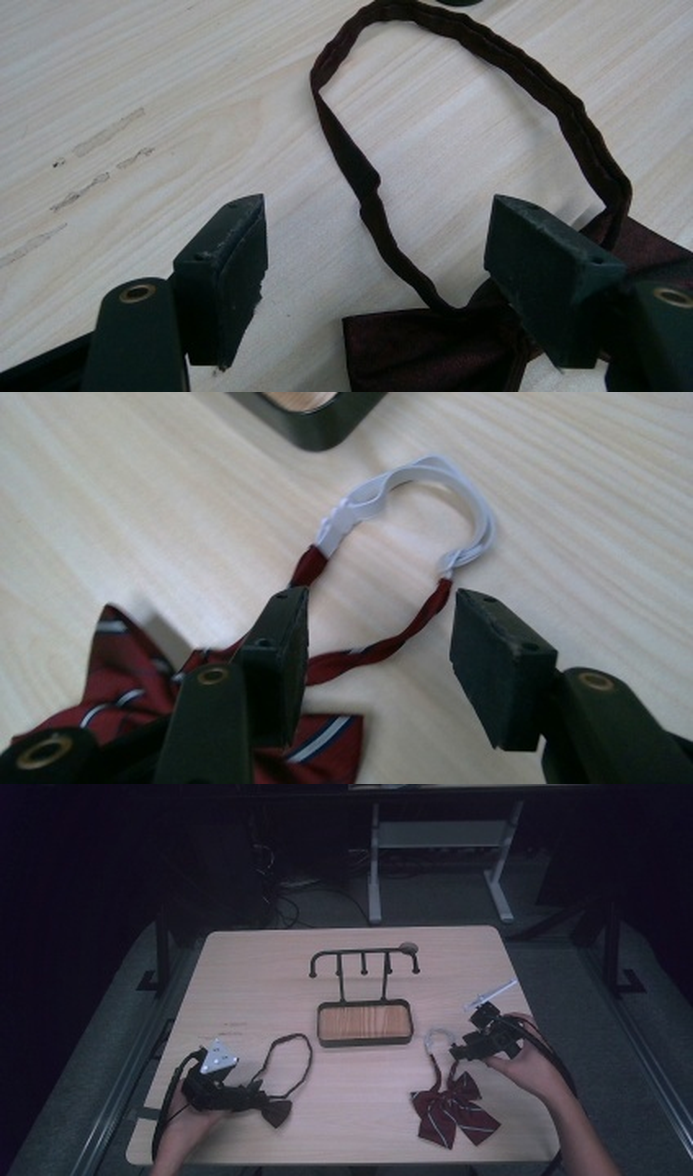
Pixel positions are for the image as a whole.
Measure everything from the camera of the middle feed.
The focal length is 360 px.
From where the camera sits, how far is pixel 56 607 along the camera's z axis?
0.590 ft

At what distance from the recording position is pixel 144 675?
157 millimetres

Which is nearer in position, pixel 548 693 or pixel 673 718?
pixel 548 693

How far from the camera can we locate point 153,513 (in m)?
0.184

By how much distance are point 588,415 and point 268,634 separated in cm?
18.1

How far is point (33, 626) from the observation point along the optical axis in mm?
179

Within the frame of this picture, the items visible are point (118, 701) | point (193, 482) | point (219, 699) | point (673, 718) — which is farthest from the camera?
point (193, 482)

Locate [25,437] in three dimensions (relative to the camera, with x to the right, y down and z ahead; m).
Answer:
(-0.185, -0.087, 0.204)

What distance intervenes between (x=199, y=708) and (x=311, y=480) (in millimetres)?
138

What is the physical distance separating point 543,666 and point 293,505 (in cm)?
13.6

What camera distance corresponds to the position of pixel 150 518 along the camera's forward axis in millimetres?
183

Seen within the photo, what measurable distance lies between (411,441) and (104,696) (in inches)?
7.41

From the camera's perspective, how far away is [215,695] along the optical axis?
0.204ft

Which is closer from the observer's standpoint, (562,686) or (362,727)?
(562,686)

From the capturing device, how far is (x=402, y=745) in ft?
0.483

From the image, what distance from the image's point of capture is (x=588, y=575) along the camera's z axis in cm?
15.1

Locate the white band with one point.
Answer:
(435, 473)

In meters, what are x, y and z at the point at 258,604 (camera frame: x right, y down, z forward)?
(-0.041, 0.008, 0.167)
